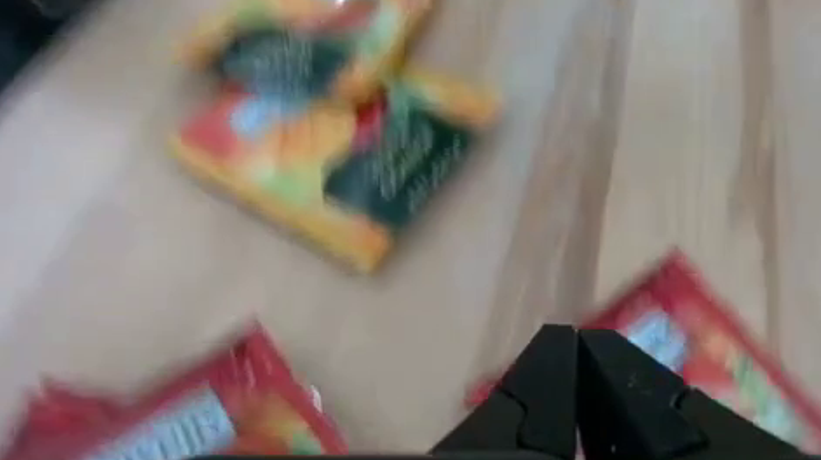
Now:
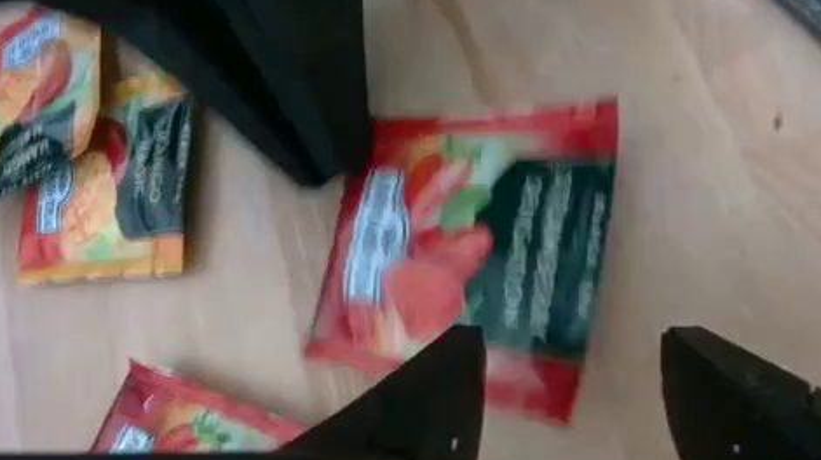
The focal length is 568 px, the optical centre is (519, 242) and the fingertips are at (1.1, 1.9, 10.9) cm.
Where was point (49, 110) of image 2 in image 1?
[326, 40]
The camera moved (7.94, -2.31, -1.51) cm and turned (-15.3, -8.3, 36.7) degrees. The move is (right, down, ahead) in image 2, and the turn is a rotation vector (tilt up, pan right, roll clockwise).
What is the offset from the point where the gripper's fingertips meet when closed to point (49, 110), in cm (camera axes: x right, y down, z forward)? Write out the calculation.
Match in image 1: (326, 40)
Lens distortion: small
Without the rotation = (326, 40) rotated by (15.3, 8.3, -36.7) degrees = (261, 23)
Parallax in x = 261 - 49 = 212 px
Pixels from centre = 261 - 519 = -258 px
Depth = (focal length · move right - pixels from centre · move ahead) / parallax = (568 · 7.94 - (-258) · (-1.51)) / 212 = (4509.92 - 389.58) / 212 = 4120.34 / 212 = 19.4 cm
Right of the camera ≈ -16.3 cm
Down from the camera ≈ -4.6 cm
Offset = (right, down, depth) - fingertips = (-16.3, -4.6, 19.4) - (1.1, 1.9, 10.9) = (-17.4, -6.5, 8.5) cm
Between the fingers? no
